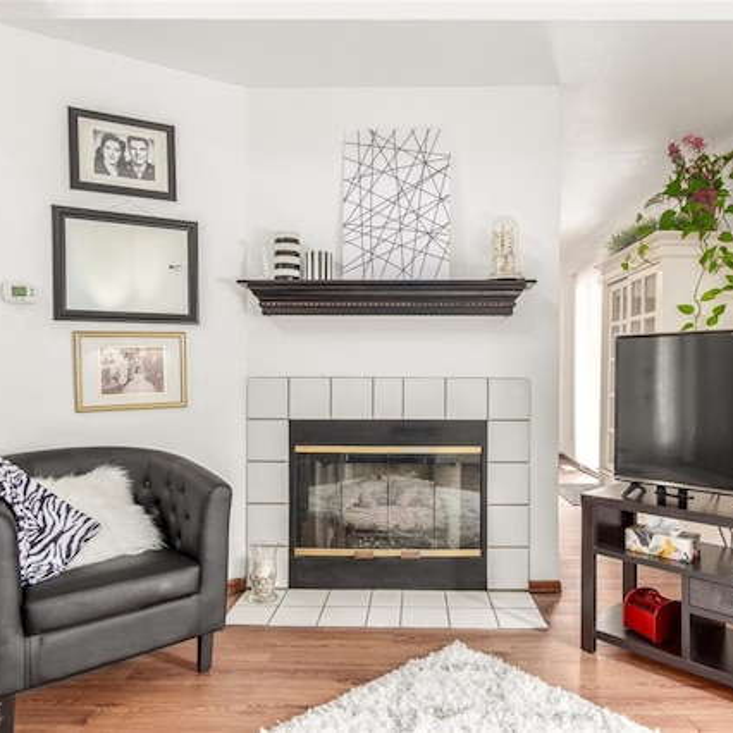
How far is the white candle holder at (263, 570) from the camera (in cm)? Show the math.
Endpoints: (266, 544), (264, 603)
Physical span: about 27.2 cm
Span in pixels = sqrt((266 - 264)^2 + (603 - 544)^2) = 59 px
Focal length: about 600 px
Depth = focal length * physical span / span in pixels = 600 * 27.2 / 59 = 276.6 cm
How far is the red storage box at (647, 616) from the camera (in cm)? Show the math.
Endpoints: (652, 587), (652, 643)
Physical span: about 21.0 cm
Span in pixels = 643 - 587 = 56 px
Depth = focal length * physical span / span in pixels = 600 * 21.0 / 56 = 225.0 cm
